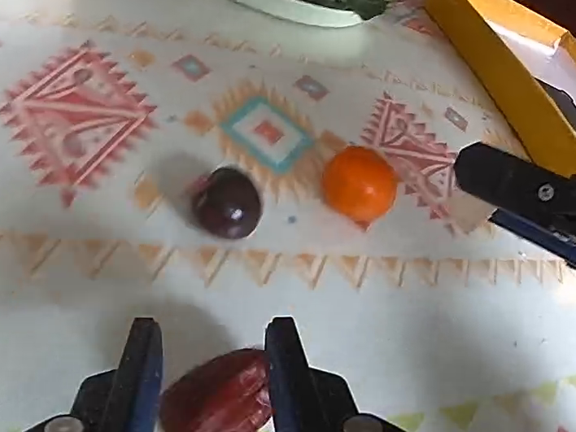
### From the camera's angle, does the wrinkled red date head right if it's pushed away from the orange near (358, 183)?
No

### In top-left-origin pixel coordinates, would checking whether the y of the wrinkled red date is below the y of the dark plum numerically return true?
No

### If you set aside whichever of the wrinkled red date and the orange near (358, 183) is farther from the camera, is the wrinkled red date what remains?
Yes

### Sweeping your gaze from the left side of the picture, which of the dark plum or the orange near (358, 183) would you notice later?
The orange

### With equal real widths, which would appear wider in the image: the orange near (358, 183) or the wrinkled red date?
The wrinkled red date

### With image rows numbered from the top starting at zero, is the row number of the wrinkled red date smaller than that of the dark plum?
No

